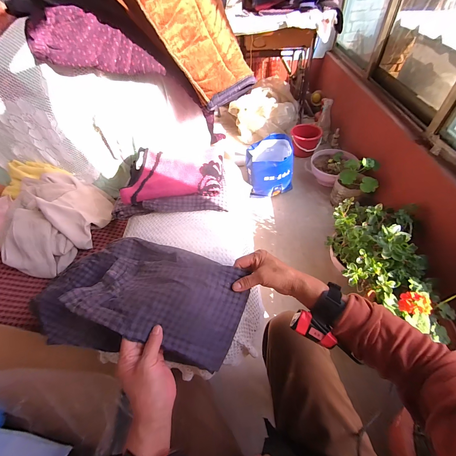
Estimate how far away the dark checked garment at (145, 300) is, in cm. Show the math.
Opposite edges: (36, 295), (236, 333)
Physical size: about 37.8 cm
Size in the image = sqrt((236 - 36)^2 + (333 - 295)^2) = 204 px
Focal length: about 230 px
Distance from the camera = focal length * physical size / size in the image = 230 * 37.8 / 204 = 42.6 cm
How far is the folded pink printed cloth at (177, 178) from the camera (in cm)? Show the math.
Opposite edges: (119, 191), (222, 187)
Physical size: about 28.3 cm
Size in the image = sqrt((222 - 119)^2 + (191 - 187)^2) = 103 px
Distance from the camera = focal length * physical size / size in the image = 230 * 28.3 / 103 = 63.2 cm
